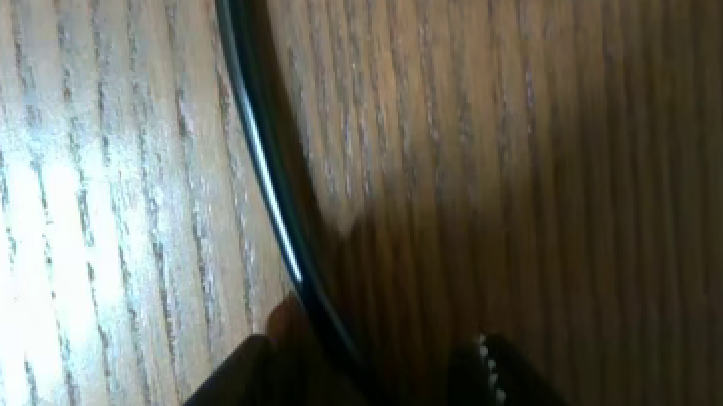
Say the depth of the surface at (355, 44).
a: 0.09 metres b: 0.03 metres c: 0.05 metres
a
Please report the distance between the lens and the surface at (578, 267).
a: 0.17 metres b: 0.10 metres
b
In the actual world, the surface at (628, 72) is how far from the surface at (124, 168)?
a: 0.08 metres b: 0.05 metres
a
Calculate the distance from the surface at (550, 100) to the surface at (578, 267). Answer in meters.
0.03 metres
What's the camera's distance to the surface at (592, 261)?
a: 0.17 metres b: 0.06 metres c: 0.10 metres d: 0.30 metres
c
